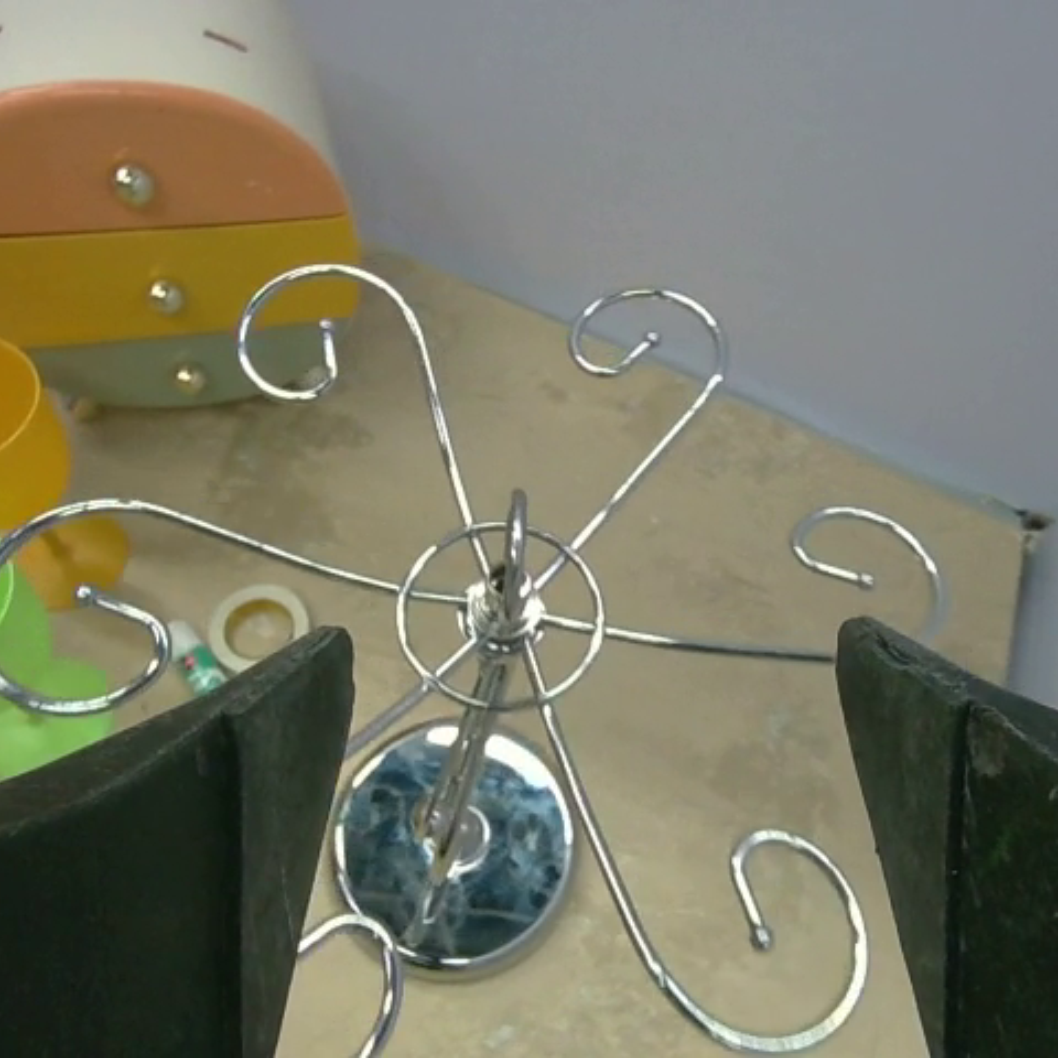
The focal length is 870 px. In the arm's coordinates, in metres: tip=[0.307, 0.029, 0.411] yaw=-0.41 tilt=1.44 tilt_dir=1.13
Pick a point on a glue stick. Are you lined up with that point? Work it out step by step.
Glue stick: at (192, 655)
Spot straight below the gripper: (471, 925)
Offset right in the picture ≈ -0.177 m
Offset up in the picture ≈ 0.147 m
Picture right, in the arm's axes = (cos(yaw), sin(yaw)) = (cos(-0.41), sin(-0.41)) = (0.917, -0.399)
Picture up, in the arm's axes = (-sin(yaw), cos(yaw)) = (0.399, 0.917)
Move = offset right × picture right + offset up × picture up = -0.177 × (0.917, -0.399) + 0.147 × (0.399, 0.917) = (-0.104, 0.205) m
Target = tip + move = (0.307, 0.029) + (-0.104, 0.205) = (0.203, 0.234) m
Length of the move = √((-0.104)² + 0.205²) = 0.230 m
Lined up (within 0.02 m)? 0.230 ≥ 0.02, so no
